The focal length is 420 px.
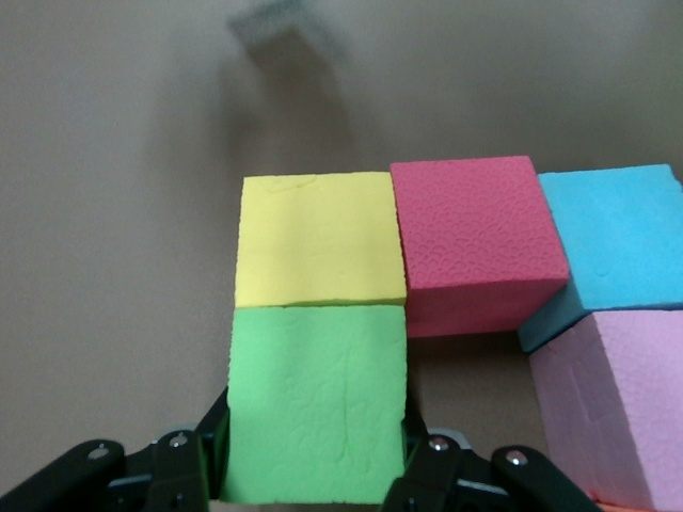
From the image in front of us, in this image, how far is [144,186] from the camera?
246 millimetres

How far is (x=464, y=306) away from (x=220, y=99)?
0.215 metres

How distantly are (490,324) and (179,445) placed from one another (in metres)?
0.137

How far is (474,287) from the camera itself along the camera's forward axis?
6.00 inches

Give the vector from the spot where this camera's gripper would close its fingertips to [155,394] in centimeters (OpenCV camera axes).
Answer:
(-7.8, 0.0, 2.6)

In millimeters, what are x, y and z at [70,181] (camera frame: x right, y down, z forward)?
(-166, -48, 248)

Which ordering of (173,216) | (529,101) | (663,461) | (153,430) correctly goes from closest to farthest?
(663,461)
(153,430)
(173,216)
(529,101)

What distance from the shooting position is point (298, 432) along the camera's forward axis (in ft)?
0.425

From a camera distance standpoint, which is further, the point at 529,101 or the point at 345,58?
the point at 345,58

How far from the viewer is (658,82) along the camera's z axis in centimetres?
27.9

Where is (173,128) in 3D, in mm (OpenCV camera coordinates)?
(-111, -86, 267)

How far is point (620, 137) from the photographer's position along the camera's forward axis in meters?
0.258

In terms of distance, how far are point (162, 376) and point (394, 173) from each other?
142 millimetres

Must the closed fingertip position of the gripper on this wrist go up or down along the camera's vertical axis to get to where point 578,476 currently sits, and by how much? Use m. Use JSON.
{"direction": "down", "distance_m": 0.020}

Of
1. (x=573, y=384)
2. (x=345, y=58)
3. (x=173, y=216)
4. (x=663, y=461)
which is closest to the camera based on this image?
(x=663, y=461)

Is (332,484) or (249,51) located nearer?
(332,484)

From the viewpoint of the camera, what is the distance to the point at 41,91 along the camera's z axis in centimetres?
28.5

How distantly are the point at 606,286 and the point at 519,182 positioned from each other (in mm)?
51

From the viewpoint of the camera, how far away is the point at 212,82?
286mm

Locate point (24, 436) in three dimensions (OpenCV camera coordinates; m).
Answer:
(-0.143, 0.079, 0.183)

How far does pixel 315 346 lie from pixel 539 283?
8.6 centimetres

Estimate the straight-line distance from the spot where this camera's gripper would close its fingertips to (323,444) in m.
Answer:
0.037

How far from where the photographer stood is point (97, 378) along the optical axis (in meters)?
0.195

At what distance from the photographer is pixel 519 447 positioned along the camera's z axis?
111mm

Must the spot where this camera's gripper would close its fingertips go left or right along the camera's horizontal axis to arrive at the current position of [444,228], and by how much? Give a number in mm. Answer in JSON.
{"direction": "right", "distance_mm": 49}

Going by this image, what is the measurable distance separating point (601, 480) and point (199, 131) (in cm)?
27.2

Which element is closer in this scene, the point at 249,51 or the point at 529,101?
the point at 529,101
